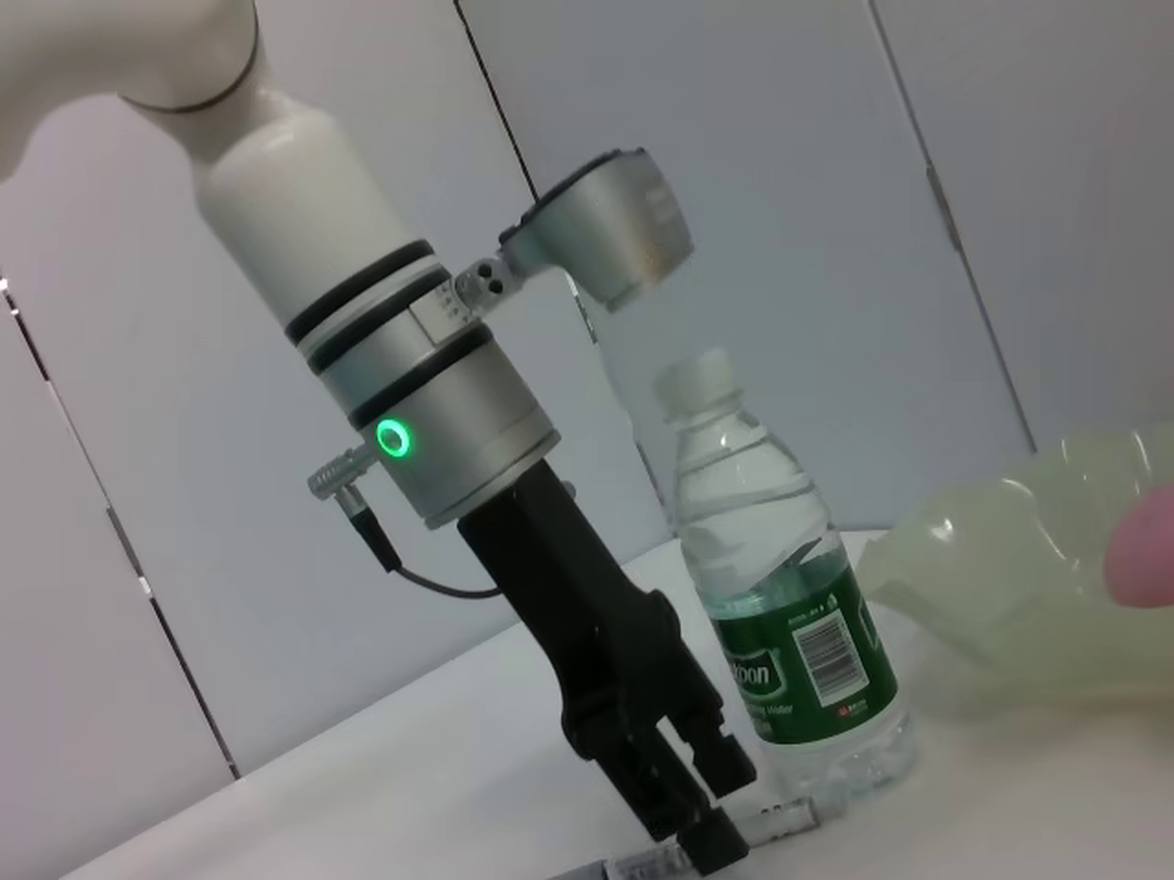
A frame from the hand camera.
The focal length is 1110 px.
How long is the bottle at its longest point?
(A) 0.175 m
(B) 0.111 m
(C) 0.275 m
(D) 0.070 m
A
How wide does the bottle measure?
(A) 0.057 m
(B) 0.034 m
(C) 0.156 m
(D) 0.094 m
A
